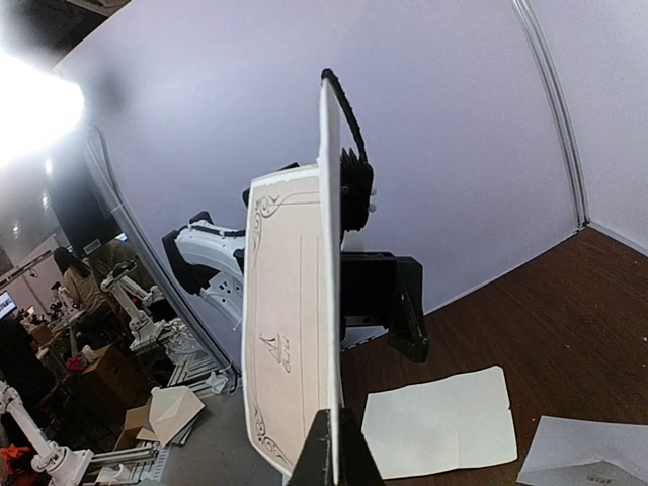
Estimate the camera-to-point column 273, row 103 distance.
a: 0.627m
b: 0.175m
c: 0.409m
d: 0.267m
a
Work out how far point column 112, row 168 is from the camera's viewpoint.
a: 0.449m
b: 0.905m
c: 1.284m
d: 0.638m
d
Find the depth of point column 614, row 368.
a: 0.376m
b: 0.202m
a
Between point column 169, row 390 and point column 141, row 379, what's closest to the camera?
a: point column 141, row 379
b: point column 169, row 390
b
